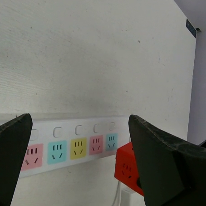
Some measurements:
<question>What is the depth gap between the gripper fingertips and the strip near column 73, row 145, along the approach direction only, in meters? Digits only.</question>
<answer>0.047</answer>
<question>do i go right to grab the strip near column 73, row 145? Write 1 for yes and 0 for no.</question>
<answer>0</answer>
